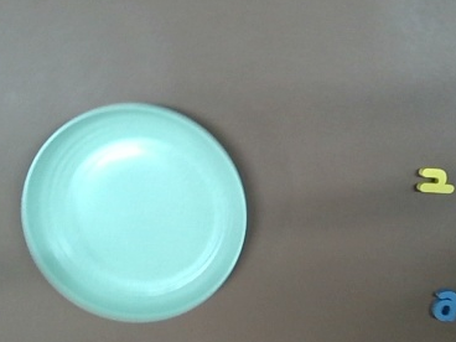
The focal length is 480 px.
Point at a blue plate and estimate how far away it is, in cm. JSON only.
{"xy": [135, 202], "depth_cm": 44.9}
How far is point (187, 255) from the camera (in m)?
0.46
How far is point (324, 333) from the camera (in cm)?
50.1
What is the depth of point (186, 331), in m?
0.49
